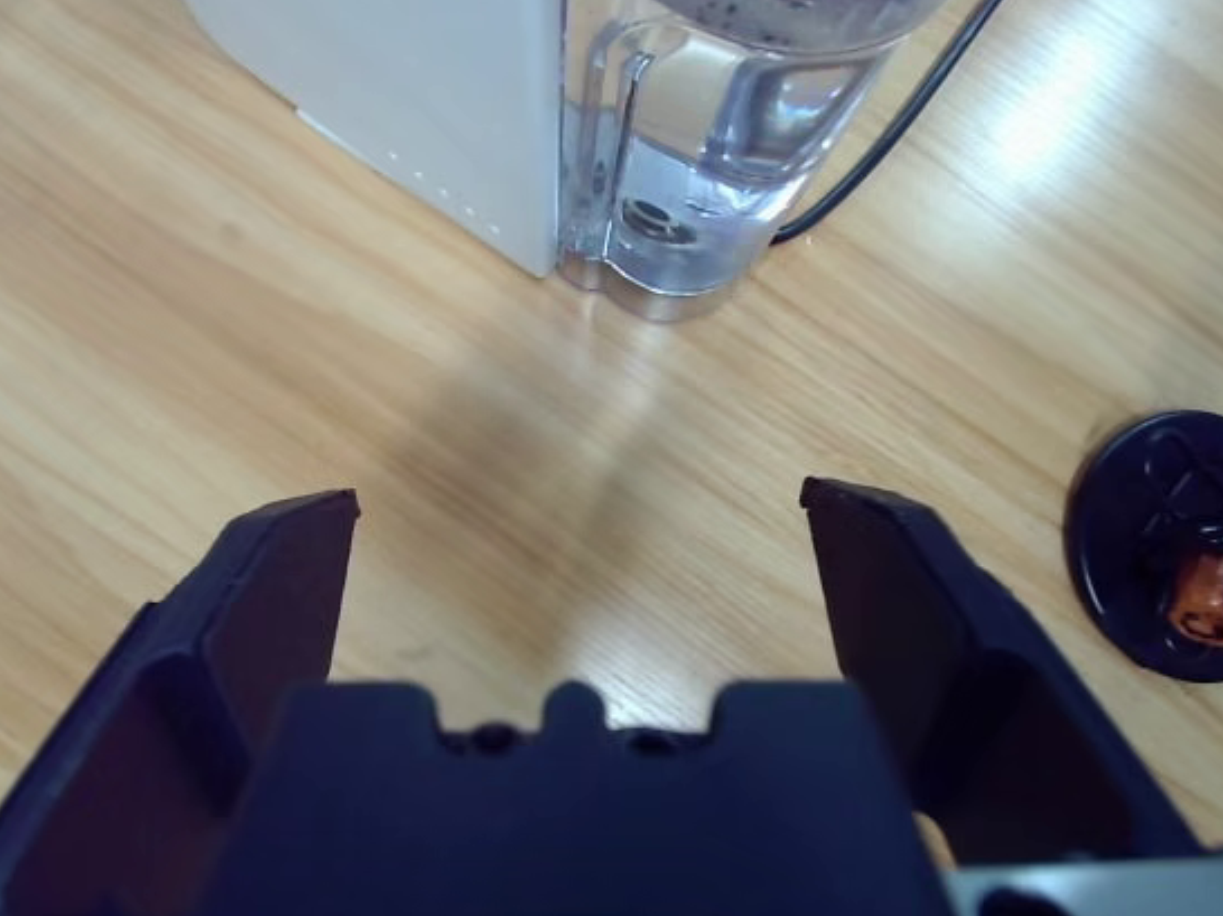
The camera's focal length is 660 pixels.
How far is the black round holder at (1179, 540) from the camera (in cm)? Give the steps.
Real size ≈ 10.4 cm
Opposite edges: (1167, 413), (1167, 673)
Size in the image = 673 − 413 = 260 px
Depth = focal length × real size ÷ size in the image = 660 × 10.4 ÷ 260 = 26.4 cm
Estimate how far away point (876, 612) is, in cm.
10.2
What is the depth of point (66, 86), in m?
0.272
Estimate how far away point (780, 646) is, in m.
0.264
